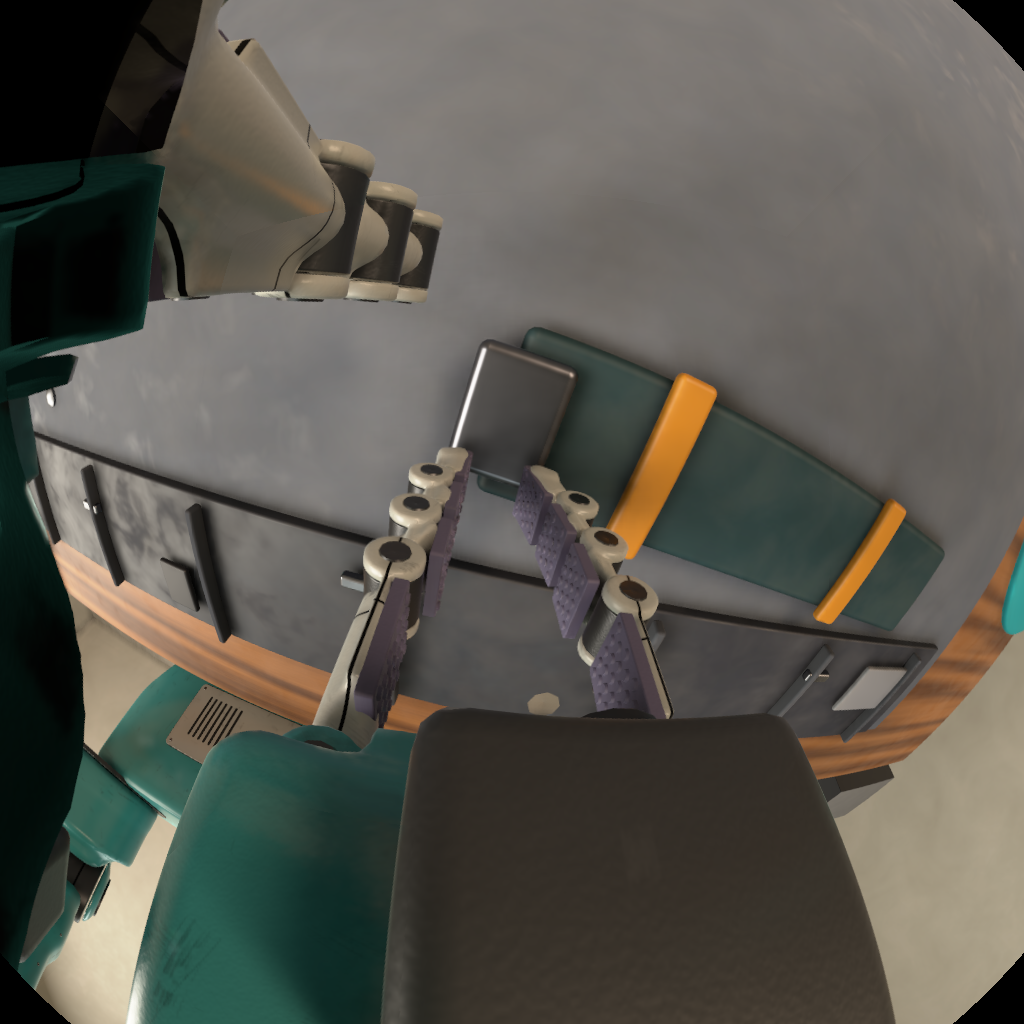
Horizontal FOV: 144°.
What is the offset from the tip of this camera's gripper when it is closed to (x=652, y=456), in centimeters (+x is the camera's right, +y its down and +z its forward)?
(5.9, -2.0, 0.6)

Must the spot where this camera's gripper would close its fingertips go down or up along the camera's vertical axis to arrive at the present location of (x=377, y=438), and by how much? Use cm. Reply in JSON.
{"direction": "up", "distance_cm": 3.1}

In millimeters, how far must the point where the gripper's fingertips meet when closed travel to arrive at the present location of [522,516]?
12

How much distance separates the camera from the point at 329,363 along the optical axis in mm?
164

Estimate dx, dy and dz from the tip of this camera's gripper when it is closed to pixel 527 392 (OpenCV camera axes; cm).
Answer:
(0.8, -4.2, -0.1)

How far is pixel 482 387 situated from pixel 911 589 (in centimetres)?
30.8

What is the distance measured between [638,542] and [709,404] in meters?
0.067

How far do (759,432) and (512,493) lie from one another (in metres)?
0.113

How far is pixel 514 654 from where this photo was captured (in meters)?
0.222

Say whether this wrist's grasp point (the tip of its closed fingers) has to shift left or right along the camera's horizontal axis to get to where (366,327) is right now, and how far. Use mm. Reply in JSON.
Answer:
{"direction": "left", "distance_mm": 60}

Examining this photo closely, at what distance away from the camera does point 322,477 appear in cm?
19.1

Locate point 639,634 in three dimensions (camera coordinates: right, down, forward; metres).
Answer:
(0.029, 0.028, 0.086)

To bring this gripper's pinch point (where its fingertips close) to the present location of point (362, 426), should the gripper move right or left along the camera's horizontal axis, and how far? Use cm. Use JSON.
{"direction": "left", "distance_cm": 6.6}

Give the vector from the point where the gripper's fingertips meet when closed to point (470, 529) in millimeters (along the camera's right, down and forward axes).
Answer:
(-18, 11, 47)

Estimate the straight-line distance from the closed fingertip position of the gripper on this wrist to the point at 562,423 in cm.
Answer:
4.1

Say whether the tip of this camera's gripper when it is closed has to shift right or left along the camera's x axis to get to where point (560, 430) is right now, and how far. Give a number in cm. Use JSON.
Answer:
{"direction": "right", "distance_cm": 2.2}

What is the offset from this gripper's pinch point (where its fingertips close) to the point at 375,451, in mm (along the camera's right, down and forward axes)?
(-61, -26, 33)

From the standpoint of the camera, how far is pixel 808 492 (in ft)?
0.531

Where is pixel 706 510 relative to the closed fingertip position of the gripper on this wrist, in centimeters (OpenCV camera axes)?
(9.1, 0.2, 2.2)

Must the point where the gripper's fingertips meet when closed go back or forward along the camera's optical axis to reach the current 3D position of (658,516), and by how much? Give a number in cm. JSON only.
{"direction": "forward", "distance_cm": 2.5}
